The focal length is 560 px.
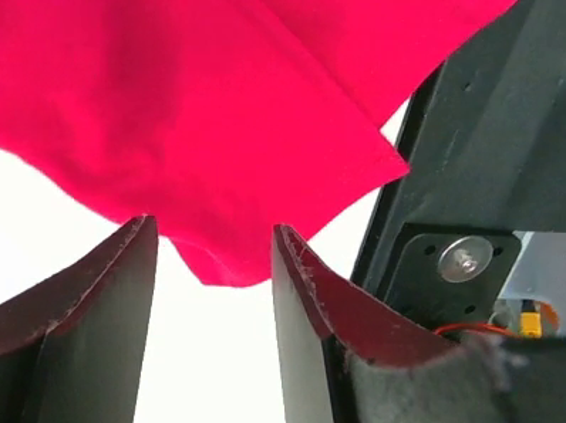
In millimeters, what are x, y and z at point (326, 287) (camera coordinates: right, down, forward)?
(7, 13, 99)

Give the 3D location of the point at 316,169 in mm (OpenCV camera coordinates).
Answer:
(15, -19, 255)

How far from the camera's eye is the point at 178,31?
0.678ft

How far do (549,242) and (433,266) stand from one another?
0.235ft

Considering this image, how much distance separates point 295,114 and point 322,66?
0.076 ft

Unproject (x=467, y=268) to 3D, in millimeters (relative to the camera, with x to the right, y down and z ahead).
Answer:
(98, 30, 312)

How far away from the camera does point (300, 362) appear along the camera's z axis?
8.5cm

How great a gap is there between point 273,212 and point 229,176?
0.03 meters

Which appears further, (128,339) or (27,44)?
(27,44)

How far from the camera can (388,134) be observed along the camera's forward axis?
26.0 centimetres

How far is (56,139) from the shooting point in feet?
0.72

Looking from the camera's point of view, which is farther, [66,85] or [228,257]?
[228,257]

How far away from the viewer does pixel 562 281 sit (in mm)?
345

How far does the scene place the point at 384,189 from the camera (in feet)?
0.91

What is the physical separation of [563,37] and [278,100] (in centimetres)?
13.1

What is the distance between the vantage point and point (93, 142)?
22.2cm

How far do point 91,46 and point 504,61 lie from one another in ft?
0.58

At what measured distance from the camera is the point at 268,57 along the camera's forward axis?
0.726ft

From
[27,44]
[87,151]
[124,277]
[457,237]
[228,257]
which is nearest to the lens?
[124,277]

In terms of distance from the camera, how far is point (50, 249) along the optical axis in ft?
0.82

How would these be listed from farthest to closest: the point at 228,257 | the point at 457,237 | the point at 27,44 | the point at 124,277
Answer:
the point at 457,237 > the point at 228,257 > the point at 27,44 > the point at 124,277

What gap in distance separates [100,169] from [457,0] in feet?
0.53

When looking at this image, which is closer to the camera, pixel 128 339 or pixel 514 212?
pixel 128 339
